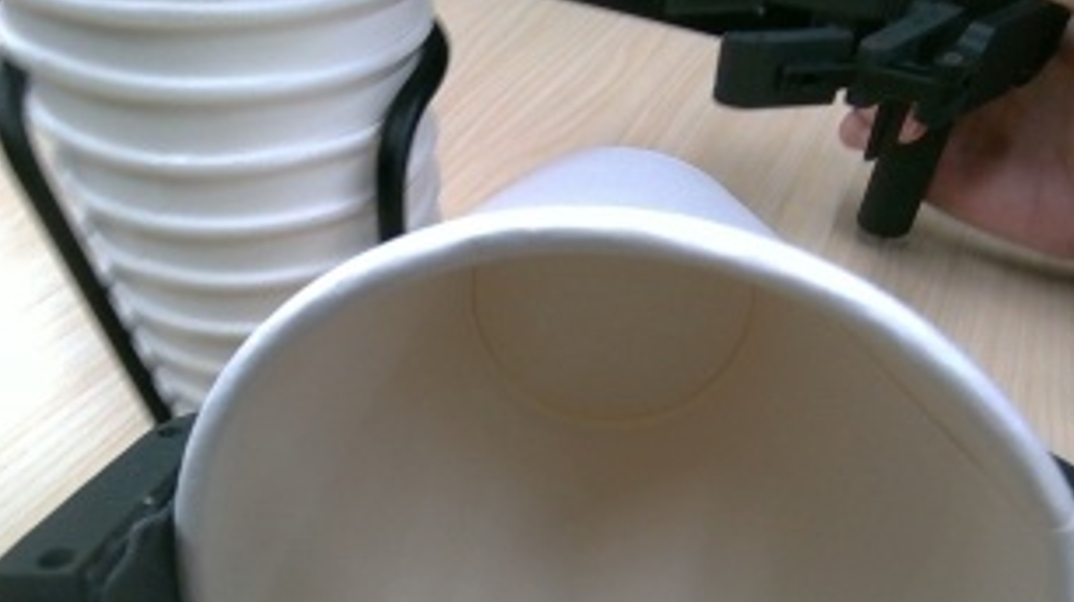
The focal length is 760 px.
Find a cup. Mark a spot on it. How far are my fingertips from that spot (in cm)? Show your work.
Where the fingertips would meet: pixel (558, 442), depth ≈ 11.4 cm
Cup: pixel (631, 519), depth ≈ 12.6 cm
Forward = object depth - fingertip depth = 12.6 - 11.4 = 1.2 cm
Right of the fingertips ≈ 1.3 cm
Down from the fingertips ≈ 1.4 cm
Distance = √(forward² + right² + down²) = √(1.2² + 1.3² + 1.4²) = 2.3 cm
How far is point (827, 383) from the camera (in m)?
0.098
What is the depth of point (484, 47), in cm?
48.7
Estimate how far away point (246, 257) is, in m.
0.160
